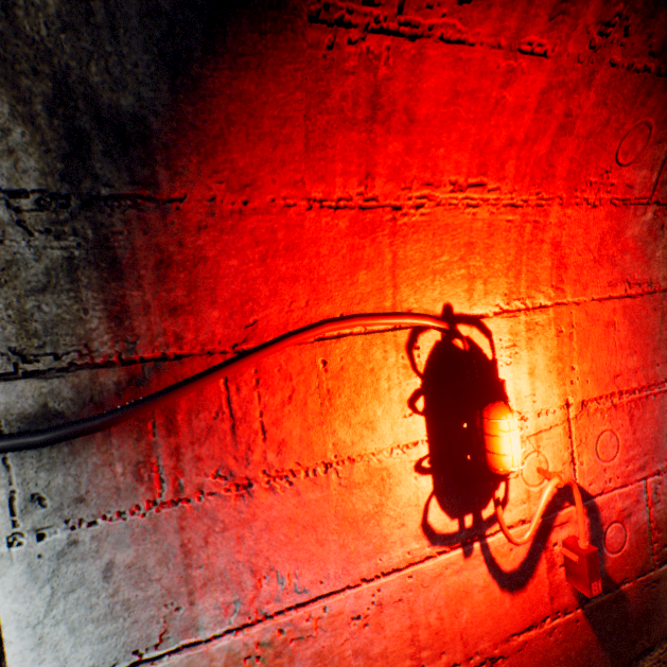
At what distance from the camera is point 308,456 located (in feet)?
2.84

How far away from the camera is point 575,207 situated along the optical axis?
1.03 metres

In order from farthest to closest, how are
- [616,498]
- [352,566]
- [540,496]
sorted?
[616,498] > [540,496] > [352,566]

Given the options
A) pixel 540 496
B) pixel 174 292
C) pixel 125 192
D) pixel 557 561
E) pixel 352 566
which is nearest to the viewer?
pixel 125 192

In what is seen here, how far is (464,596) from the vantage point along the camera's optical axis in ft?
3.29

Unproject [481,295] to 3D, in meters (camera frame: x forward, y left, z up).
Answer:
(1.00, -0.44, 0.11)

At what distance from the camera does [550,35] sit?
29.2 inches

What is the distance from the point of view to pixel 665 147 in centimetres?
104

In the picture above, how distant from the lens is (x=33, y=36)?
0.52m

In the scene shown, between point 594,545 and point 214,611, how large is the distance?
4.04 feet

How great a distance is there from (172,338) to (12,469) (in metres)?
0.40

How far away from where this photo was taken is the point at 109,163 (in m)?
0.63

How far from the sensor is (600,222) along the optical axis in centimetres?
109

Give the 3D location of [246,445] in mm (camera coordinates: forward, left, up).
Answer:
(822, 211, -273)

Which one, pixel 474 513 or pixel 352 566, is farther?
pixel 474 513

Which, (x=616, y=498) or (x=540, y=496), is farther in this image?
(x=616, y=498)

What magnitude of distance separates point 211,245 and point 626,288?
4.49 ft

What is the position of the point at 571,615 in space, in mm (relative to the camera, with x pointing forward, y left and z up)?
(1126, -790, -938)

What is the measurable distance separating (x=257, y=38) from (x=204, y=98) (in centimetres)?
14

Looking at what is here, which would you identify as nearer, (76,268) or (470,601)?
(76,268)

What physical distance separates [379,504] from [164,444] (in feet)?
1.88

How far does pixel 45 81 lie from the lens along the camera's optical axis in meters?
0.55

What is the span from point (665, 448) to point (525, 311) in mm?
845
